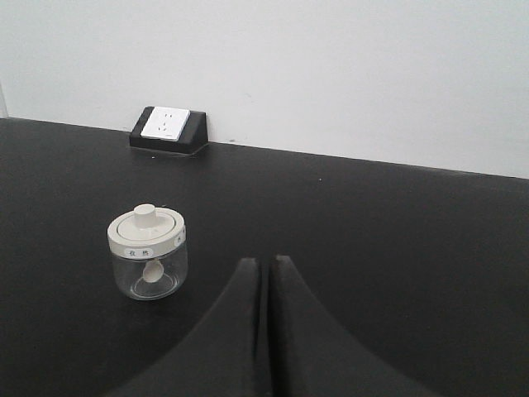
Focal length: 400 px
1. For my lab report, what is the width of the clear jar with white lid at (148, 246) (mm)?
76 mm
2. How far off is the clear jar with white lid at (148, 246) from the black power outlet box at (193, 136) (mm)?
480 mm
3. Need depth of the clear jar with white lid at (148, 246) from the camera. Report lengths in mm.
409 mm
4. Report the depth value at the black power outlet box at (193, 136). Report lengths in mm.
859 mm
